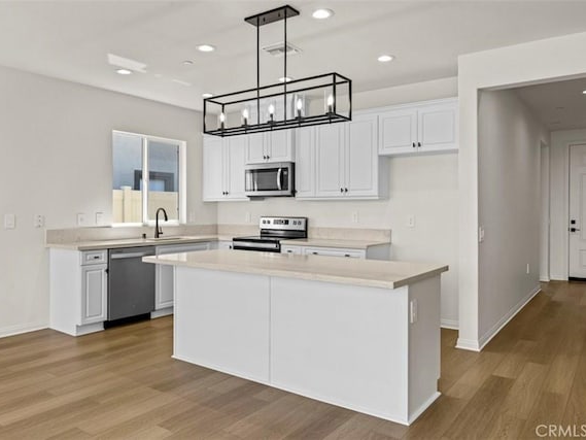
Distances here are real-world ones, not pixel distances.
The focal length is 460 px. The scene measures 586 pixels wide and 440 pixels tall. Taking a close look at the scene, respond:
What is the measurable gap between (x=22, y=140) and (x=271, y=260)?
9.60 feet

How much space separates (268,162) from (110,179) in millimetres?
1854

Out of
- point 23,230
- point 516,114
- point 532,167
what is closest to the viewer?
point 23,230

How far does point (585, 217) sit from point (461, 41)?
546cm

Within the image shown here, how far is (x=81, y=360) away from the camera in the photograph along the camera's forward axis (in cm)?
369

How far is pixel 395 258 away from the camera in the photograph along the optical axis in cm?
508

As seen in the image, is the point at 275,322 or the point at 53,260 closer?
the point at 275,322

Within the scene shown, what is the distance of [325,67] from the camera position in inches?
170

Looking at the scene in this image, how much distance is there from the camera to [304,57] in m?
4.01

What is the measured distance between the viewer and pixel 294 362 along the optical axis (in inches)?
119

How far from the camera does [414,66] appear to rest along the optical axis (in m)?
4.32

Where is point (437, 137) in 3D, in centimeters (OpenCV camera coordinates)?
(140, -80, 444)

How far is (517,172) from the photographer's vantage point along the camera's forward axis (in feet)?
17.6

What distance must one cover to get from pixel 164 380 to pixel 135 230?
2.64 metres

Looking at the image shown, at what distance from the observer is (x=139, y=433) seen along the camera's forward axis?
2.47 m

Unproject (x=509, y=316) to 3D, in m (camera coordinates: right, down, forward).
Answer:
(2.39, 1.07, 5.07)

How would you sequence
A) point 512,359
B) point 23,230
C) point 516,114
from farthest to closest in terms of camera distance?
point 516,114 → point 23,230 → point 512,359

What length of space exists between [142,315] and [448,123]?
3.79m

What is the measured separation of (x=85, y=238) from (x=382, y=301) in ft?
11.9

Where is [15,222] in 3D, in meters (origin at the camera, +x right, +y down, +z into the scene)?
(-2.70, 0.02, 4.40)

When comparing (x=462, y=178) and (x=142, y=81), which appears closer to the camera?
(x=462, y=178)

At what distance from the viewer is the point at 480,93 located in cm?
405

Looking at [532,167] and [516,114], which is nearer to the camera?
[516,114]
